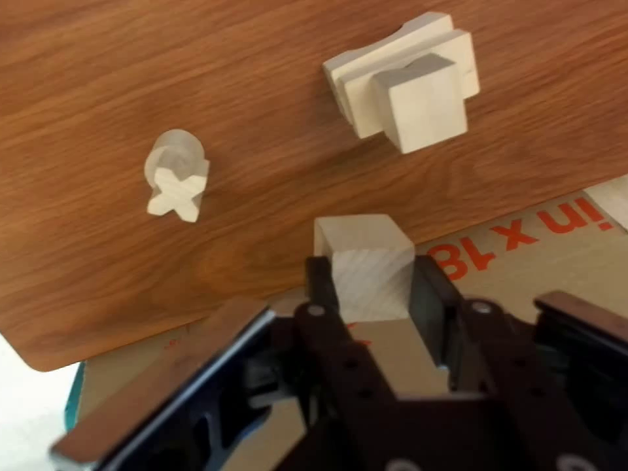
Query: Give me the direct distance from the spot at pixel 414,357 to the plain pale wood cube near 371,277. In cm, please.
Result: About 13.2 cm.
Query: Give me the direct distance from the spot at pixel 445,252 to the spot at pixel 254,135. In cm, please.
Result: About 14.9 cm.
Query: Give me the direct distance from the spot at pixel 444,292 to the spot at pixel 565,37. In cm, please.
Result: About 20.1 cm.
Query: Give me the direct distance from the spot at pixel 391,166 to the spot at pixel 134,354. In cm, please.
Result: About 22.2 cm.
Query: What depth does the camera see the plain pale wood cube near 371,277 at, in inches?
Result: About 6.4 in.
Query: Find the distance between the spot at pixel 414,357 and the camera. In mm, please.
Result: About 277 mm.
